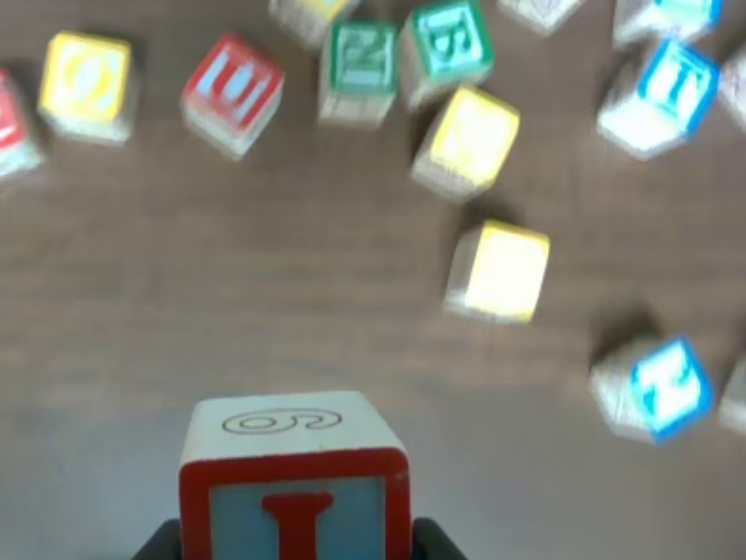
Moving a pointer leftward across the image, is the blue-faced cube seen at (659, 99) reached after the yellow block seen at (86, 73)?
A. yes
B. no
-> B
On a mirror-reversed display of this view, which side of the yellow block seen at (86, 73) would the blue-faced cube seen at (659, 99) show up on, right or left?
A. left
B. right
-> A
